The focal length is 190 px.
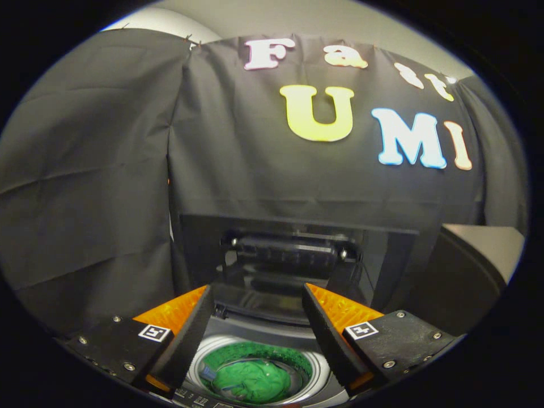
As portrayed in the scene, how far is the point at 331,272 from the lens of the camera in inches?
8.93

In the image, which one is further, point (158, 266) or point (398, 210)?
point (398, 210)

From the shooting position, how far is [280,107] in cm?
71.0

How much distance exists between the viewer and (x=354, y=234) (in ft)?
0.712

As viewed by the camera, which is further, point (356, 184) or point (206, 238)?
point (356, 184)

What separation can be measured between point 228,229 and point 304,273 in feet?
0.419

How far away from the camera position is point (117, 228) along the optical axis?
473mm

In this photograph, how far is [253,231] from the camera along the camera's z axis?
245 mm

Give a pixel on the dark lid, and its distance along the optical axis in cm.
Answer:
(289,249), 22.8 cm

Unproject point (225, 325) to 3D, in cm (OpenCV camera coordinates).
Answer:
(-8.5, 26.6, 27.3)

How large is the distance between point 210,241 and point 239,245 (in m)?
0.051

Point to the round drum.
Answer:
(210, 354)

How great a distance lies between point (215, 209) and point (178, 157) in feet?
0.960

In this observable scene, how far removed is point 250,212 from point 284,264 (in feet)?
1.682

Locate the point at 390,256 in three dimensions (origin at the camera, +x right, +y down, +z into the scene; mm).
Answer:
(163, 79, 207)

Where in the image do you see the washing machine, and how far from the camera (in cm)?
[255, 334], 25.8 cm

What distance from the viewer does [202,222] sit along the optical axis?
26.4 cm

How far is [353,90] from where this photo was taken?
2.123 feet

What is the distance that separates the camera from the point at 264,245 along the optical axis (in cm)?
23.7
